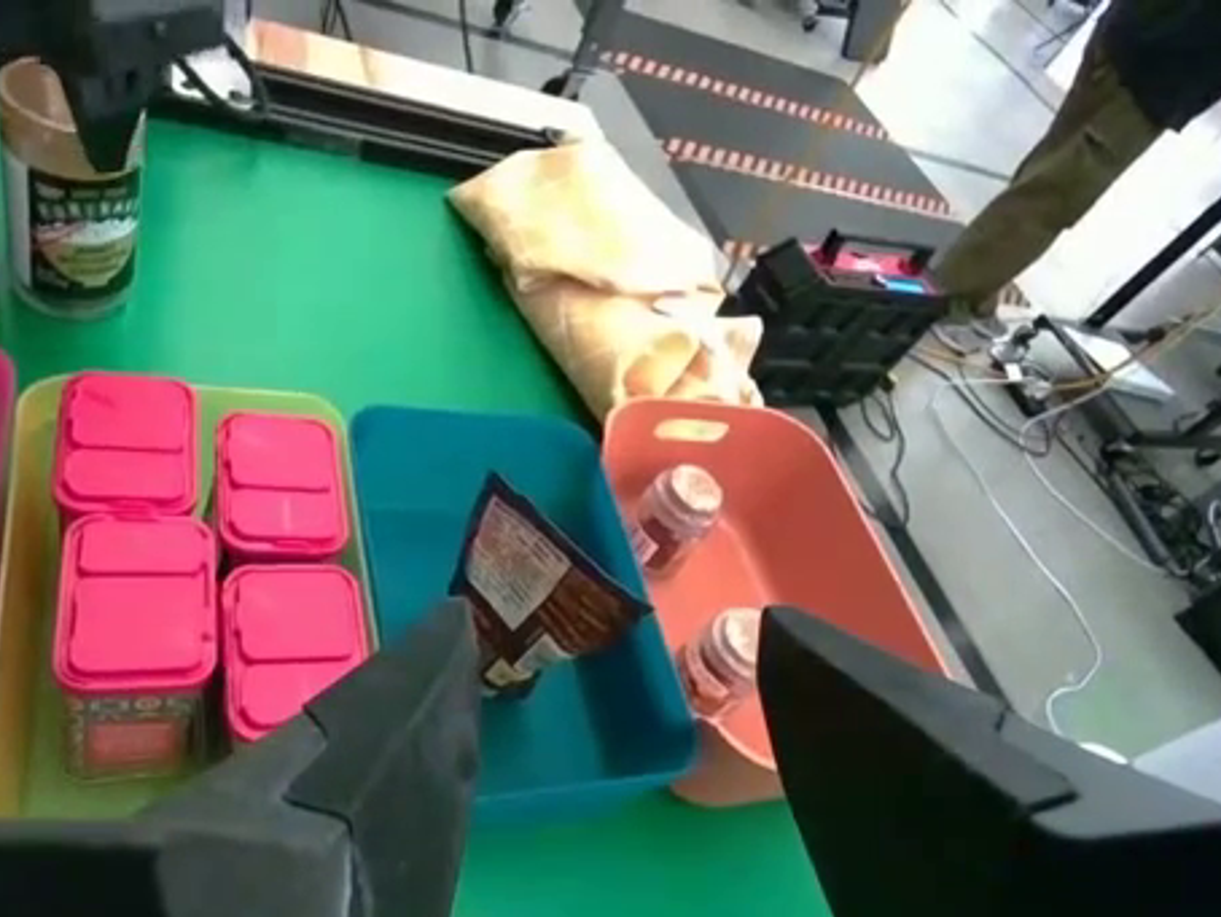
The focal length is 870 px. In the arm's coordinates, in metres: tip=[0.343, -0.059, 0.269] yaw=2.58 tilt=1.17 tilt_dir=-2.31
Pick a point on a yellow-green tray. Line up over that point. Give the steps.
Yellow-green tray: at (25, 783)
Where the gripper would land: below the picture
Gap right in the picture ~ -0.106 m
Gap up in the picture ~ 0.077 m
Picture right, in the arm's axes = (cos(yaw), sin(yaw)) = (cos(2.58), sin(2.58)) = (-0.846, 0.533)
Picture up, in the arm's axes = (-sin(yaw), cos(yaw)) = (-0.533, -0.846)
Move = gap right * picture right + gap up * picture up = -0.106 * (-0.846, 0.533) + 0.077 * (-0.533, -0.846) = (0.049, -0.122) m
New position = tip + move = (0.343, -0.059) + (0.049, -0.122) = (0.392, -0.181) m
Distance to move = sqrt(0.049**2 + (-0.122)**2) = 0.131 m
Lined up before moving (within 0.02 m)? 0.131 >= 0.02, so no
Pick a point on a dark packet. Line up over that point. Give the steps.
Dark packet: at (549, 606)
Where the gripper would land: below the picture
Gap right in the picture ~ 0.067 m
Gap up in the picture ~ 0.156 m
Picture right, in the arm's axes = (cos(yaw), sin(yaw)) = (cos(2.58), sin(2.58)) = (-0.846, 0.533)
Picture up, in the arm's axes = (-sin(yaw), cos(yaw)) = (-0.533, -0.846)
Move = gap right * picture right + gap up * picture up = 0.067 * (-0.846, 0.533) + 0.156 * (-0.533, -0.846) = (-0.140, -0.096) m
New position = tip + move = (0.343, -0.059) + (-0.140, -0.096) = (0.203, -0.155) m
Distance to move = sqrt((-0.140)**2 + (-0.096)**2) = 0.170 m
Lined up before moving (within 0.02 m)? 0.170 >= 0.02, so no
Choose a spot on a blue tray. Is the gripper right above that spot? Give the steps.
Blue tray: at (584, 743)
Where the gripper would land: below the picture
Gap right in the picture ~ 0.114 m
Gap up in the picture ~ 0.139 m
Picture right, in the arm's axes = (cos(yaw), sin(yaw)) = (cos(2.58), sin(2.58)) = (-0.846, 0.533)
Picture up, in the arm's axes = (-sin(yaw), cos(yaw)) = (-0.533, -0.846)
Move = gap right * picture right + gap up * picture up = 0.114 * (-0.846, 0.533) + 0.139 * (-0.533, -0.846) = (-0.171, -0.057) m
New position = tip + move = (0.343, -0.059) + (-0.171, -0.057) = (0.172, -0.116) m
Distance to move = sqrt((-0.171)**2 + (-0.057)**2) = 0.180 m
Lined up (within 0.02 m)? 0.180 >= 0.02, so no
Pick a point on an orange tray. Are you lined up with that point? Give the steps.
Orange tray: at (789, 552)
Where the gripper would land: below the picture
Gap right in the picture ~ 0.231 m
Gap up in the picture ~ 0.265 m
Picture right, in the arm's axes = (cos(yaw), sin(yaw)) = (cos(2.58), sin(2.58)) = (-0.846, 0.533)
Picture up, in the arm's axes = (-sin(yaw), cos(yaw)) = (-0.533, -0.846)
Move = gap right * picture right + gap up * picture up = 0.231 * (-0.846, 0.533) + 0.265 * (-0.533, -0.846) = (-0.337, -0.101) m
New position = tip + move = (0.343, -0.059) + (-0.337, -0.101) = (0.006, -0.160) m
Distance to move = sqrt((-0.337)**2 + (-0.101)**2) = 0.352 m
Lined up (within 0.02 m)? 0.352 >= 0.02, so no
